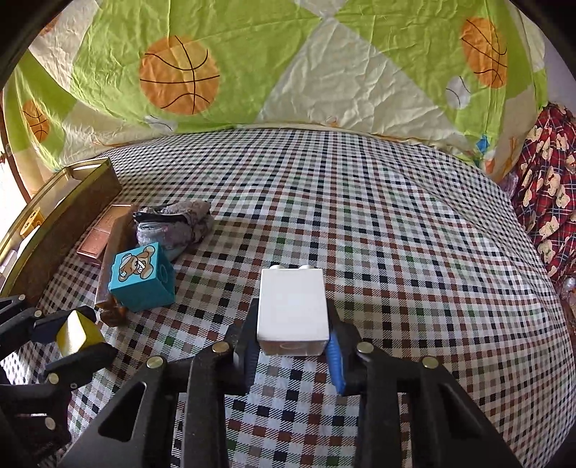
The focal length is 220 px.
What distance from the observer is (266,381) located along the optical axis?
0.10 m

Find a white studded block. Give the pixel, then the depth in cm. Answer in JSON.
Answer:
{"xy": [292, 308], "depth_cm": 9.7}

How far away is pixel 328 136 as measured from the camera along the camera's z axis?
0.32m

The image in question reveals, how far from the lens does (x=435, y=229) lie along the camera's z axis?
0.626ft

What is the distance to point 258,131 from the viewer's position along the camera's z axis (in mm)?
338

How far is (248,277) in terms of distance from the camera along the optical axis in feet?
0.50

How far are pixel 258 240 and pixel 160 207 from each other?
8.7cm

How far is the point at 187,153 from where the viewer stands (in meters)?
0.29

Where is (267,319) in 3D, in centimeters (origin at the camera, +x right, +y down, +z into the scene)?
(-1.0, 3.1, 9.3)

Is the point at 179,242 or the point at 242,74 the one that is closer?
the point at 179,242

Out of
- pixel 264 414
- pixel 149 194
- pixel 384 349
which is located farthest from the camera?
pixel 149 194

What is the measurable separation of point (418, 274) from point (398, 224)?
5.8 centimetres

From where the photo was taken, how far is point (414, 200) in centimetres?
22.1

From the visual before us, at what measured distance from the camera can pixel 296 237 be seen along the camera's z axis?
178mm

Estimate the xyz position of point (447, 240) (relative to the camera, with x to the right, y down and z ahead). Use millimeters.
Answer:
(156, -7, 180)

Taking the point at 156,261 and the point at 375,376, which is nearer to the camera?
the point at 375,376

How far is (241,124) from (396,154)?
26.0 centimetres

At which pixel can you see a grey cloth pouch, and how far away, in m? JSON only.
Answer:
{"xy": [173, 223], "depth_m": 0.145}

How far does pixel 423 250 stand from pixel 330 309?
125 millimetres
